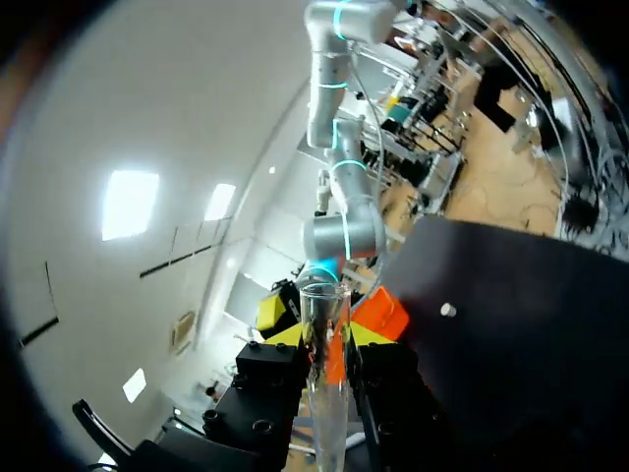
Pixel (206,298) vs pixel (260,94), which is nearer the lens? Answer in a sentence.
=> Pretty sure it's pixel (260,94).
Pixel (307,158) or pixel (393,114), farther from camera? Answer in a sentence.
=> I'd go with pixel (307,158).
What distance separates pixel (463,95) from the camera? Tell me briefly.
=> Depth: 2.19 m.
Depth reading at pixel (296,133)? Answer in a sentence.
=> It's 4.37 m away.
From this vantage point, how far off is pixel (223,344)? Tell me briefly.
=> Close to 4.87 m.
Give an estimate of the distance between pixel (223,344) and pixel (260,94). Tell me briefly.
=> About 5.85 m, straight-line.
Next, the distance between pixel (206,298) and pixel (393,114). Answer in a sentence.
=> They're about 4.79 m apart.
